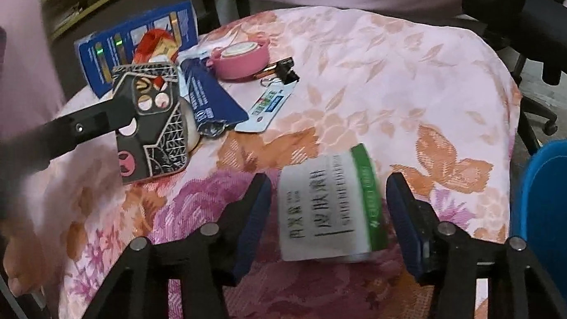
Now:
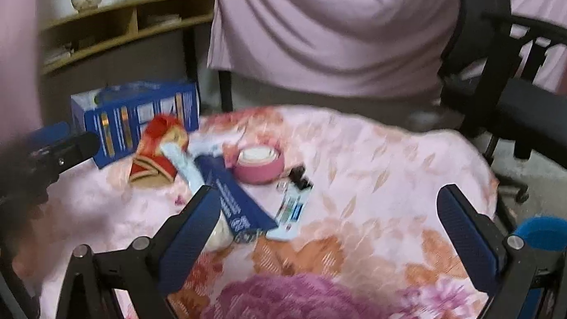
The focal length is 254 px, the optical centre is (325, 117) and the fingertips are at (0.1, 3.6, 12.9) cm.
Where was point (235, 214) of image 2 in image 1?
[201, 107]
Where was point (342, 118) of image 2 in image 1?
[339, 11]
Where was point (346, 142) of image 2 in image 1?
[340, 33]
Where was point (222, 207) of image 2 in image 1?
[191, 101]
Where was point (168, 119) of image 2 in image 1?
[156, 34]
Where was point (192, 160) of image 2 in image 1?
[179, 67]
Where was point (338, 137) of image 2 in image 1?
[333, 29]
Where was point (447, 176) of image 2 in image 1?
[454, 69]
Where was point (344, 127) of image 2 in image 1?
[340, 19]
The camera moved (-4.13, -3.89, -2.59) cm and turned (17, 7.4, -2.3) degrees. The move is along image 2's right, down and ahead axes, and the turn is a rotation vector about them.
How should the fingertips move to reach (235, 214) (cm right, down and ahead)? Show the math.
Match in image 1: (201, 107)
Lens distortion: significant, but it mostly cancels in the depth
With the camera's turn undone = (201, 107) rotated by (-17, -7.4, 2.3) degrees = (151, 180)
Shift in x = 151 − 235 = -84 px
Pixels from centre = 151 − 325 = -174 px
Depth = (focal length × move right − pixels from centre × move ahead) ÷ shift = (254 × (-4.13) − (-174) × (-2.59)) ÷ (-84) = (-1049.02 − 450.66) ÷ (-84) = -1499.68 ÷ (-84) = 17.9 cm
Right of the camera ≈ -7.0 cm
Down from the camera ≈ 7.6 cm
From the fingertips = (right, down, depth) − fingertips = (-7.0, 7.6, 17.9) − (0.1, 3.6, 12.9) = (-7.1, 4.0, 5.0) cm
Between the fingers? no
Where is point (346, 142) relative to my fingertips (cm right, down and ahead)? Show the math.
Match in image 1: (340, 33)
Lens distortion: small
With the camera's turn undone = (340, 33) rotated by (-17, -7.4, 2.3) degrees = (309, 111)
Shift in x = 309 − 346 = -37 px
Pixels from centre = 309 − 325 = -16 px
Depth = (focal length × move right − pixels from centre × move ahead) ÷ shift = (254 × (-4.13) − (-16) × (-2.59)) ÷ (-37) = (-1049.02 − 41.44) ÷ (-37) = -1090.46 ÷ (-37) = 29.5 cm
Right of the camera = (x − centre x) × depth ÷ focal length = (346 − 325) × 29.5 ÷ 254 = 2.4 cm
Down from the camera = (y − centre y) × depth ÷ focal length = (142 − 117) × 29.5 ÷ 254 = 2.9 cm
From the fingertips = (right, down, depth) − fingertips = (2.4, 2.9, 29.5) − (0.1, 3.6, 12.9) = (2.3, -0.7, 16.6) cm
Between the fingers? no
